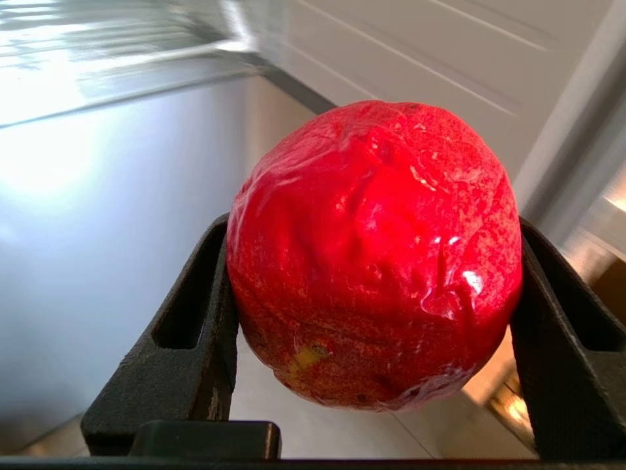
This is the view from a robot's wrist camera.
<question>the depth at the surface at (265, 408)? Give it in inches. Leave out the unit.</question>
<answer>39.9</answer>
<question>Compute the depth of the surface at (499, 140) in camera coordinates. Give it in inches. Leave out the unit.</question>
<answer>14.9</answer>
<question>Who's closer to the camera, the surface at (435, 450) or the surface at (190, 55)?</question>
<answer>surface at (190, 55)</answer>
